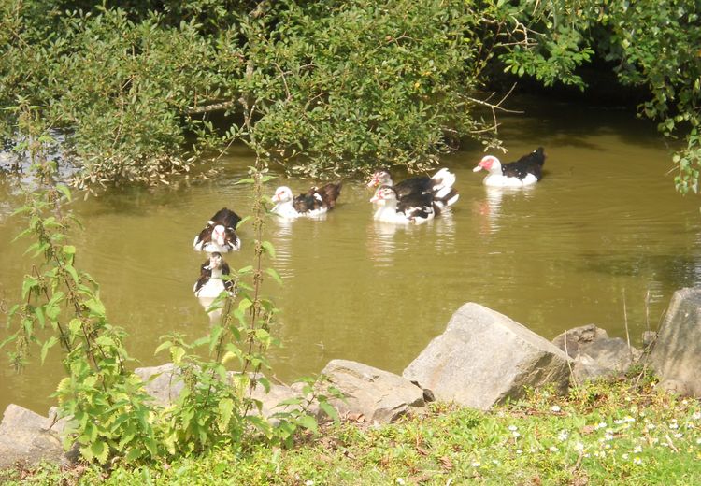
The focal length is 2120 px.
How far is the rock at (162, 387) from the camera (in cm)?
1346.1
